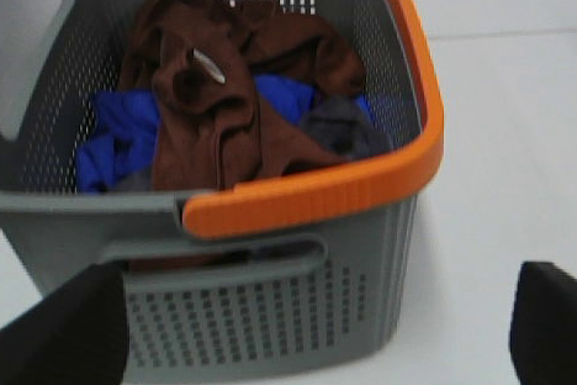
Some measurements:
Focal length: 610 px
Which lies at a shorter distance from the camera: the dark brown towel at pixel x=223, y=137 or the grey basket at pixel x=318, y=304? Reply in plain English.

When the dark brown towel at pixel x=223, y=137 and the grey basket at pixel x=318, y=304 are compared by distance to the camera, the closer is the grey basket.

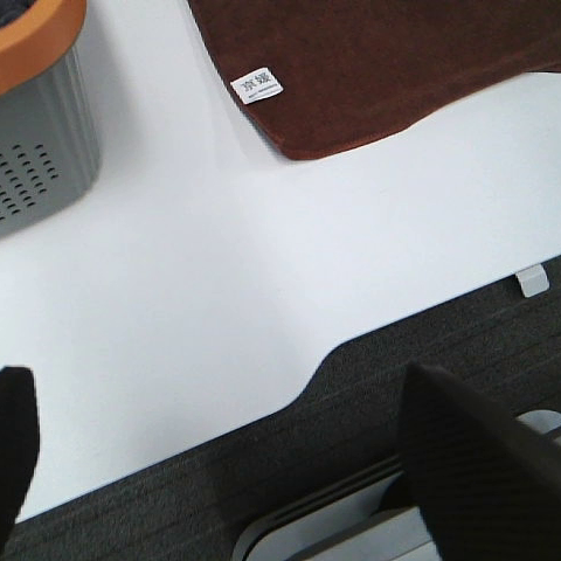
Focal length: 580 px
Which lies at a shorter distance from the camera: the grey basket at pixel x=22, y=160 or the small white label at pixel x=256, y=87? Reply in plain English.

When the grey basket at pixel x=22, y=160 and the small white label at pixel x=256, y=87 are compared by distance to the camera, the closer is the grey basket.

